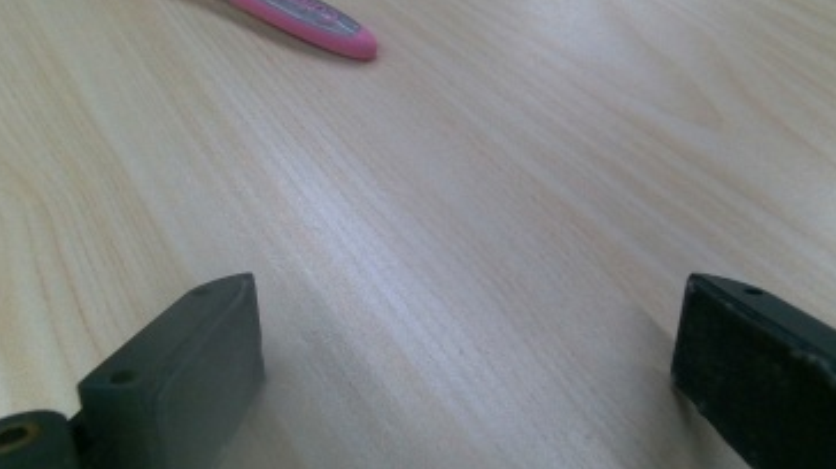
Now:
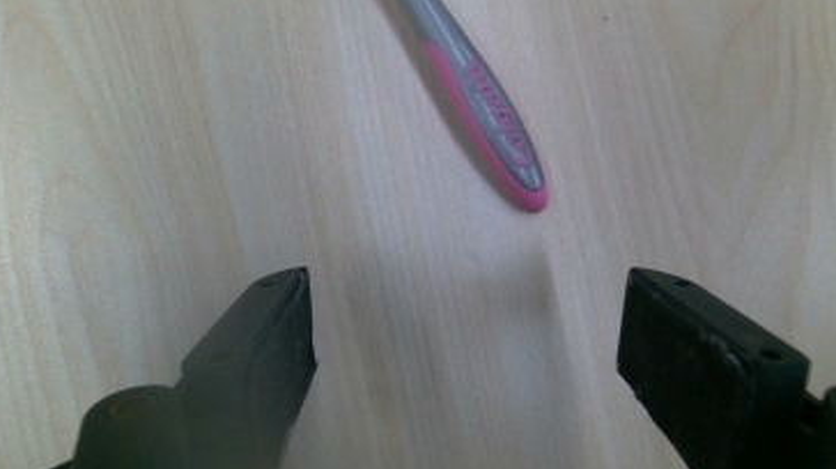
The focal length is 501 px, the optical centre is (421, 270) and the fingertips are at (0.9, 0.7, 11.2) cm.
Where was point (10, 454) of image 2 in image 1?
out of view
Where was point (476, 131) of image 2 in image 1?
[289, 21]
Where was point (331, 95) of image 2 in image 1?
[176, 53]
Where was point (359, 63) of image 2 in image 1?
[196, 34]
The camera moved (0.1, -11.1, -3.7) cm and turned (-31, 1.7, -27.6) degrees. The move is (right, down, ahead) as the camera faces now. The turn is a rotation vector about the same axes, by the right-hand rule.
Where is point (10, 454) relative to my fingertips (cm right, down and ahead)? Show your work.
Same point in image 1: out of view, so can't triangulate
Depth: about 12.0 cm
Right of the camera: about -10.0 cm
Down from the camera: about 4.4 cm
Offset = (right, down, depth) - fingertips = (-10.0, 4.4, 12.0) - (0.9, 0.7, 11.2) = (-10.9, 3.7, 0.8) cm
Between the fingers? no
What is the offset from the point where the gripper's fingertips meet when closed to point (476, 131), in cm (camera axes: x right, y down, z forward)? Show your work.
Same point in image 1: (289, 21)
Lens distortion: small
Corrected for the turn = (289, 21) rotated by (31, -1.7, 27.6) degrees = (496, -588)
Shift in y = -588 - 131 = -719 px
Pixels from centre = -588 - 270 = -858 px
Depth = (focal length * move down - pixels from centre * move ahead) / shift = (501 * (-11.1) - (-858) * (-3.7)) / (-719) = (-5561.1 - 3174.6) / (-719) = -8735.7 / (-719) = 12.1 cm
Right of the camera = (x - centre x) * depth / focal length = (476 - 421) * 12.1 / 501 = 1.3 cm
Down from the camera = (y - centre y) * depth / focal length = (131 - 270) * 12.1 / 501 = -3.4 cm
Offset = (right, down, depth) - fingertips = (1.3, -3.4, 12.1) - (0.9, 0.7, 11.2) = (0.4, -4.1, 0.9) cm
Between the fingers? no
